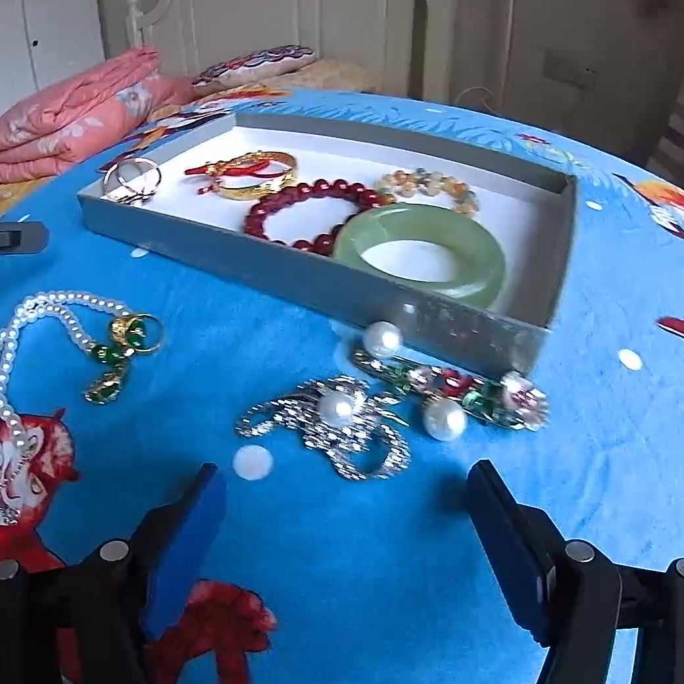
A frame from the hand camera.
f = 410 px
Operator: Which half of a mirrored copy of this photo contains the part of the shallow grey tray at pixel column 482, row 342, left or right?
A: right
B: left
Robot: B
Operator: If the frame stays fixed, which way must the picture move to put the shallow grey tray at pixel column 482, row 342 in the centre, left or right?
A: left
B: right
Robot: A
